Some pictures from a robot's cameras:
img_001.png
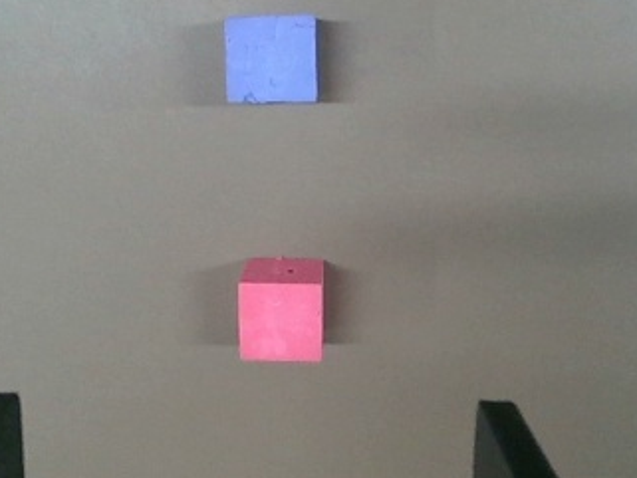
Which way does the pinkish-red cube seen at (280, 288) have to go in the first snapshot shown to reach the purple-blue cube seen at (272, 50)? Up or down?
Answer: up
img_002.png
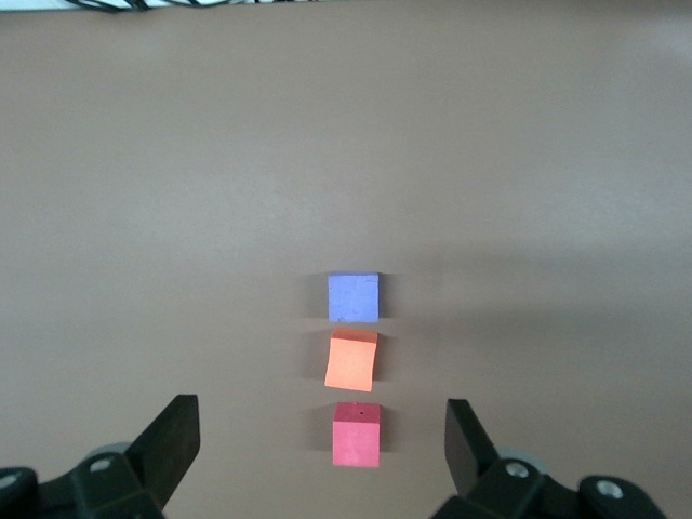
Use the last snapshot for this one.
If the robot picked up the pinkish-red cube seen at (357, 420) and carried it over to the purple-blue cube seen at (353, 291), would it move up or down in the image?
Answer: up
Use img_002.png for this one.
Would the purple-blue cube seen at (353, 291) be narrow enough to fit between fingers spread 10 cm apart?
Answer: yes
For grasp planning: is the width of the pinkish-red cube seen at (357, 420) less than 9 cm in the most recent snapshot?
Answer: yes
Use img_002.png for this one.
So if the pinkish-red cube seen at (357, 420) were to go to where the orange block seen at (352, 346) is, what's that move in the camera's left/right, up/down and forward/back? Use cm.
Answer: left 0.7 cm; up 9.8 cm; back 1.0 cm
